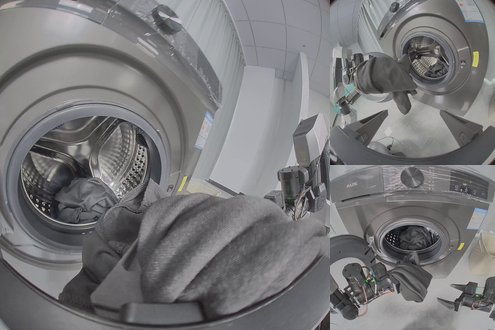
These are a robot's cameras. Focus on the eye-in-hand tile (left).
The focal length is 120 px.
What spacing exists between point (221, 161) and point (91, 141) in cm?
245.5

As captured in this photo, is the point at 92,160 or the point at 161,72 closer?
the point at 161,72

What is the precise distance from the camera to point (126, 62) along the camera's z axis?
0.410ft

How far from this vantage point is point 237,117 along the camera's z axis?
212.0 centimetres

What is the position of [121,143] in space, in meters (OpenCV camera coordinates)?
(-0.196, -0.098, 0.501)

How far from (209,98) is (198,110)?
56mm

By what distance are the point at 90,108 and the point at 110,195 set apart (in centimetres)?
30.0

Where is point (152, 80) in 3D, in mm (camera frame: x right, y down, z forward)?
(-20, -136, 164)

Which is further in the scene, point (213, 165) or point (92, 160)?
point (213, 165)

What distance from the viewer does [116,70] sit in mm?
125

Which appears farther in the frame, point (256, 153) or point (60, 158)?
point (256, 153)

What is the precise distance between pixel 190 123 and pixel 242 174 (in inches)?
95.14

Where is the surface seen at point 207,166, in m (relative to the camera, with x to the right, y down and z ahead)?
(0.797, 0.031, 2.149)

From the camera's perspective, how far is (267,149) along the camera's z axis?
1.91m

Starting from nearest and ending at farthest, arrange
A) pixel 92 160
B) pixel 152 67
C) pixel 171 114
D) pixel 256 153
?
pixel 152 67 < pixel 171 114 < pixel 92 160 < pixel 256 153

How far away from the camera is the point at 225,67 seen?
4.321 feet

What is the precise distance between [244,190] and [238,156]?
2.438ft

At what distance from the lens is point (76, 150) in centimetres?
34.8

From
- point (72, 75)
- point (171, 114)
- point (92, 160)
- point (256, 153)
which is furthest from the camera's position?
point (256, 153)

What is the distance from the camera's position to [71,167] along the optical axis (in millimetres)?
355

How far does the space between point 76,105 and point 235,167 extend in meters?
2.61

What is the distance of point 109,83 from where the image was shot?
128mm

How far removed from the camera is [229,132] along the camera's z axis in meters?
2.24
